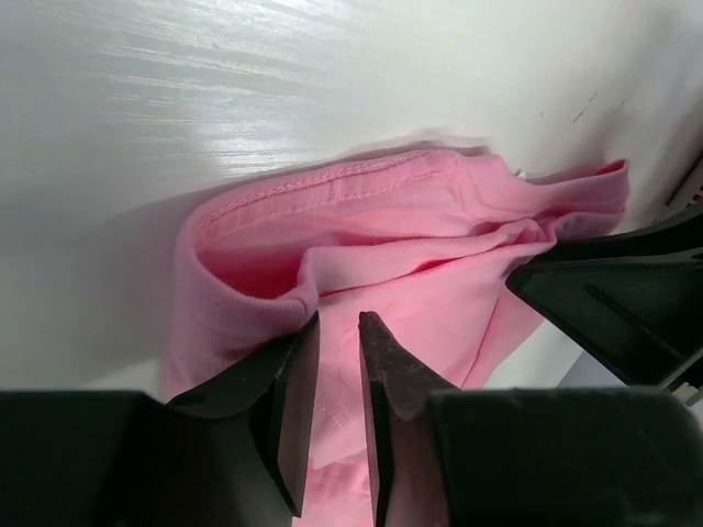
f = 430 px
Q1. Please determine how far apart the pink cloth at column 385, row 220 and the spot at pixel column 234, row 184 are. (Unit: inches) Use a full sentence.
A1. Between the pink cloth at column 385, row 220 and the spot at pixel column 234, row 184, the distance is 2 inches.

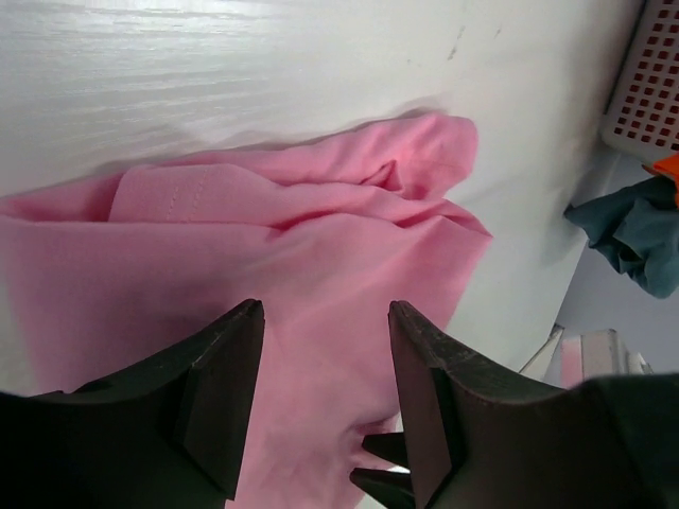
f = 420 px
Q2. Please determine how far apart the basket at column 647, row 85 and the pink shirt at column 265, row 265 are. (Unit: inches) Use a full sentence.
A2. Between the basket at column 647, row 85 and the pink shirt at column 265, row 265, the distance is 17 inches.

